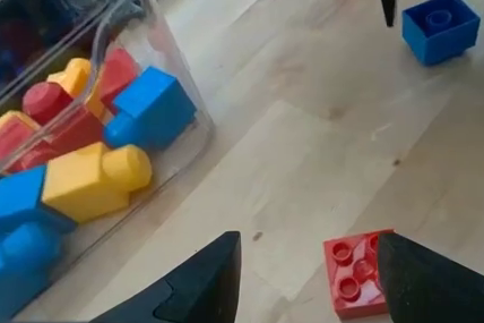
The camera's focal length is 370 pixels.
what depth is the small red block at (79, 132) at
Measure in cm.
About 23 cm from the camera.
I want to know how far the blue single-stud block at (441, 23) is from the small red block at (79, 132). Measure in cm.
They're about 23 cm apart.
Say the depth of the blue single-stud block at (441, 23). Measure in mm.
The depth is 221 mm.
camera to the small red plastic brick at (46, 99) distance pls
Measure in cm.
Roughly 23 cm from the viewpoint.
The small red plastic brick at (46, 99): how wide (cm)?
Just about 3 cm.
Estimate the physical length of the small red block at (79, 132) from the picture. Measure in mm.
32 mm.
